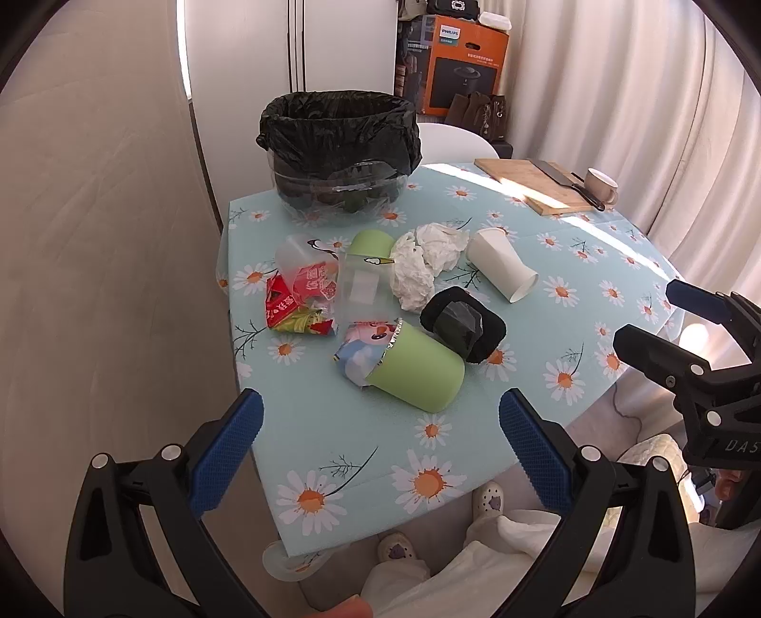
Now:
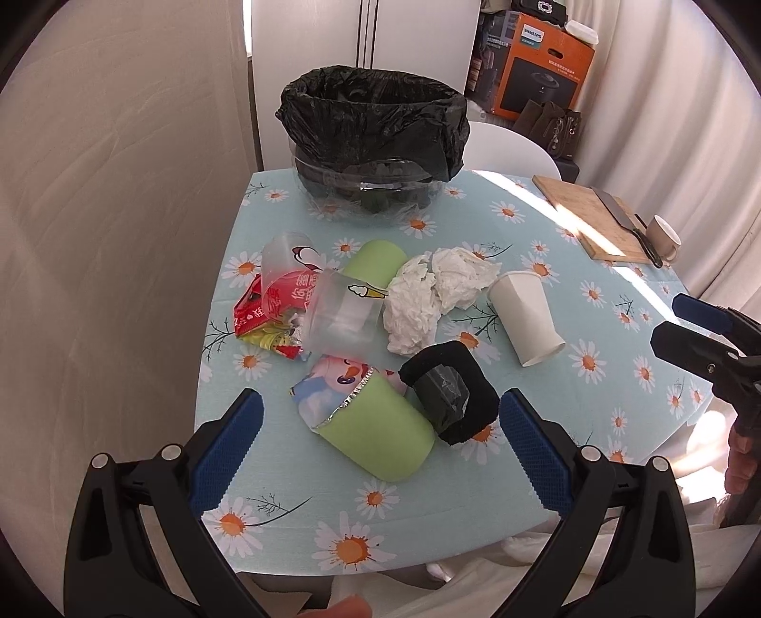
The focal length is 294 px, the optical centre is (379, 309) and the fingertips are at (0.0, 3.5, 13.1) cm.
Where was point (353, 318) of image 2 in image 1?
[365, 294]
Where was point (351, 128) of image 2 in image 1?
[332, 141]
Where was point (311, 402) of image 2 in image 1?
[356, 359]
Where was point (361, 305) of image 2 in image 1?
[370, 281]
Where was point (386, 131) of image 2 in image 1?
[361, 139]
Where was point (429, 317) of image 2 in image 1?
[428, 276]
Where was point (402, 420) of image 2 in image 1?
[436, 351]
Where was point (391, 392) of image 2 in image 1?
[420, 335]
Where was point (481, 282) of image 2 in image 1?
[457, 247]
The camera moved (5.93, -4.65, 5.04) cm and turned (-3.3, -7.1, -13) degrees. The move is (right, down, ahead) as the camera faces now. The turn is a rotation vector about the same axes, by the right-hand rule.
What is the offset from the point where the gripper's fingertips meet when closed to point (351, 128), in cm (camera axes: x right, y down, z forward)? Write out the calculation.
In image 1: (332, 141)
Lens distortion: noticeable, but triangulation still works here
Without the rotation = (332, 141) rotated by (3.3, 7.1, 13) degrees = (410, 116)
Parallax in x = 410 - 351 = 59 px
Pixels from centre = 410 - 379 = 31 px
Depth = (focal length * move right - pixels from centre * move ahead) / parallax = (294 * 5.93 - 31 * 5.04) / 59 = (1743.42 - 156.24) / 59 = 1587.18 / 59 = 26.9 cm
Right of the camera ~ -3.0 cm
Down from the camera ~ -19.3 cm
From the fingertips = (right, down, depth) - fingertips = (-3.0, -19.3, 26.9) - (0.0, 3.5, 13.1) = (-3.0, -22.8, 13.8) cm
Between the fingers? no
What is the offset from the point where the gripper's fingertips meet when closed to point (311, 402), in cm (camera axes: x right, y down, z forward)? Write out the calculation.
In image 1: (356, 359)
Lens distortion: small
Without the rotation = (356, 359) rotated by (3.3, 7.1, 13) degrees = (384, 339)
Parallax in x = 384 - 311 = 73 px
Pixels from centre = 384 - 379 = 5 px
Depth = (focal length * move right - pixels from centre * move ahead) / parallax = (294 * 5.93 - 5 * 5.04) / 73 = (1743.42 - 25.2) / 73 = 1718.22 / 73 = 23.5 cm
Right of the camera ~ -5.7 cm
Down from the camera ~ 7.8 cm
From the fingertips = (right, down, depth) - fingertips = (-5.7, 7.8, 23.5) - (0.0, 3.5, 13.1) = (-5.7, 4.3, 10.4) cm
Between the fingers? no
